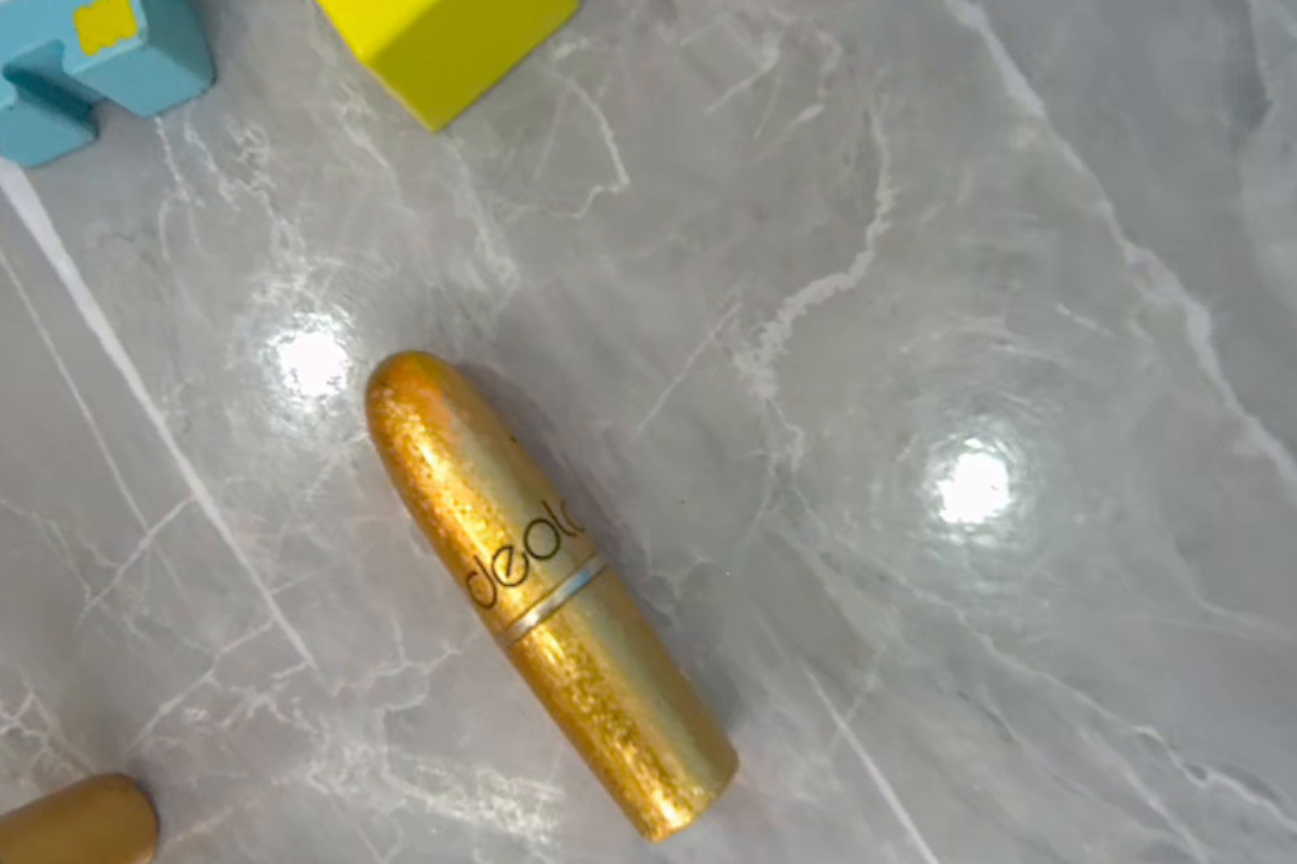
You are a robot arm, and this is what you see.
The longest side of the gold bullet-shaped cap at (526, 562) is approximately seventy-four millimetres.
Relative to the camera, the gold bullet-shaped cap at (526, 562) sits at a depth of one hundred thirty-four millimetres.
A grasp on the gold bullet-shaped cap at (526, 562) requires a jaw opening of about nineteen millimetres.
